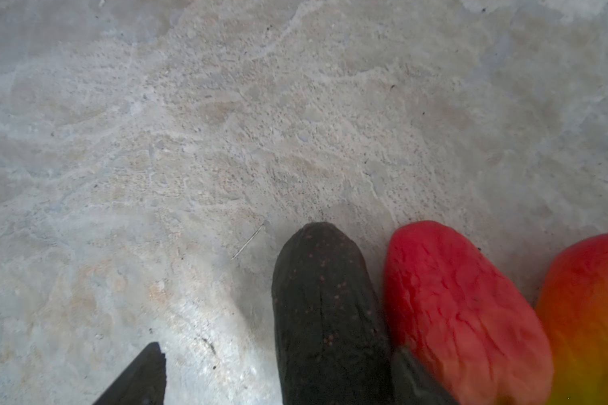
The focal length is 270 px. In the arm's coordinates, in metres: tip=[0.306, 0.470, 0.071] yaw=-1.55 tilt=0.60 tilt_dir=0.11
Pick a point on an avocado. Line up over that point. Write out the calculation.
Avocado: pixel (324, 316)
Spot straight below the gripper: (288, 352)
Gap right in the picture ~ 0.013 m
Gap up in the picture ~ 0.012 m
Picture right, in the arm's axes = (cos(yaw), sin(yaw)) = (cos(-1.55), sin(-1.55)) = (0.021, -1.000)
Picture up, in the arm's axes = (-sin(yaw), cos(yaw)) = (1.000, 0.021)
Move = gap right * picture right + gap up * picture up = 0.013 * (0.021, -1.000) + 0.012 * (1.000, 0.021) = (0.012, -0.013) m
New position = tip + move = (0.306, 0.470) + (0.012, -0.013) = (0.318, 0.457) m
Length of the move = sqrt(0.012**2 + (-0.013)**2) = 0.018 m
Already lined up (within 0.02 m)? 0.018 < 0.02, so yes
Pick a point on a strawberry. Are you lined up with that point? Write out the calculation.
Strawberry: pixel (461, 316)
Spot straight below the gripper: (288, 352)
Gap right in the picture ~ 0.064 m
Gap up in the picture ~ 0.010 m
Picture right, in the arm's axes = (cos(yaw), sin(yaw)) = (cos(-1.55), sin(-1.55)) = (0.021, -1.000)
Picture up, in the arm's axes = (-sin(yaw), cos(yaw)) = (1.000, 0.021)
Move = gap right * picture right + gap up * picture up = 0.064 * (0.021, -1.000) + 0.010 * (1.000, 0.021) = (0.011, -0.064) m
New position = tip + move = (0.306, 0.470) + (0.011, -0.064) = (0.317, 0.406) m
Length of the move = sqrt(0.011**2 + (-0.064)**2) = 0.065 m
Lined up (within 0.02 m)? 0.065 >= 0.02, so no
